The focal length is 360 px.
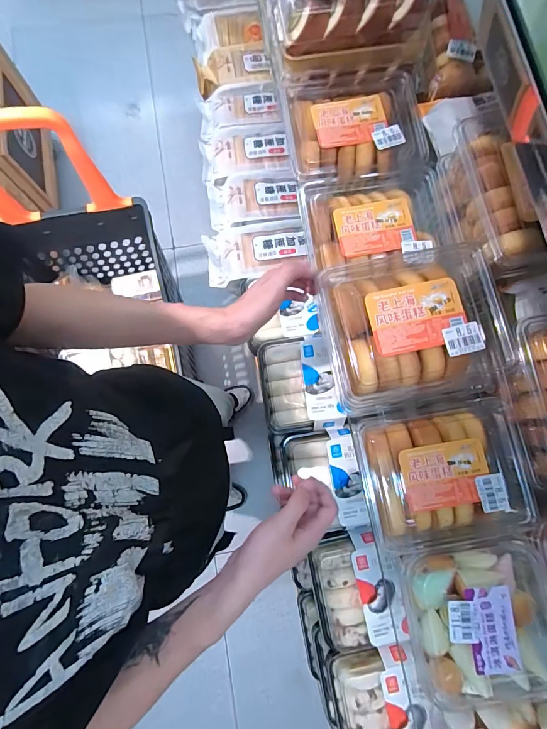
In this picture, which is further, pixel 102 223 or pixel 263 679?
pixel 263 679

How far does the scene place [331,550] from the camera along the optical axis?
0.545 meters

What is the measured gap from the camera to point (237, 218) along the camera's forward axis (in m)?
0.745

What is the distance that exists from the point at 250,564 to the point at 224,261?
58.1 centimetres

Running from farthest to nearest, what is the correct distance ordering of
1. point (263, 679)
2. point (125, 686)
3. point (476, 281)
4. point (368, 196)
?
1. point (263, 679)
2. point (368, 196)
3. point (476, 281)
4. point (125, 686)

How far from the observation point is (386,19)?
460mm

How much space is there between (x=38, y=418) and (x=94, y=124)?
6.338ft

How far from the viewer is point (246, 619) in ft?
4.003

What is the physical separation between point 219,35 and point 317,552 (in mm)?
1091

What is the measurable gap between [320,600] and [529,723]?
26.5 cm

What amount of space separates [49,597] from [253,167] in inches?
30.87

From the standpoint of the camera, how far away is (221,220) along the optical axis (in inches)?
30.05

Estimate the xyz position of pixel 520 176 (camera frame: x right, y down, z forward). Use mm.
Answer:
(270, -206, 392)

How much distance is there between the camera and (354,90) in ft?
1.643

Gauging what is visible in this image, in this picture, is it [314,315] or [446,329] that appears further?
[314,315]

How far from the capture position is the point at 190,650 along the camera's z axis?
317 millimetres

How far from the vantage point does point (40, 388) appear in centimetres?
25.9

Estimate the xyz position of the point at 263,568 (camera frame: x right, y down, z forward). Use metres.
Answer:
(-0.009, 0.189, 0.332)

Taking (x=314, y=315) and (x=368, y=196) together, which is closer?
(x=368, y=196)

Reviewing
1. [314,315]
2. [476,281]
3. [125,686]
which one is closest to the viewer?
[125,686]

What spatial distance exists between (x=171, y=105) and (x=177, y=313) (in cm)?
168.7

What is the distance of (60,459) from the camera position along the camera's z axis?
0.264 metres

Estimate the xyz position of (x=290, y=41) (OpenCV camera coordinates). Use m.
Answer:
(0.023, -0.427, 0.474)
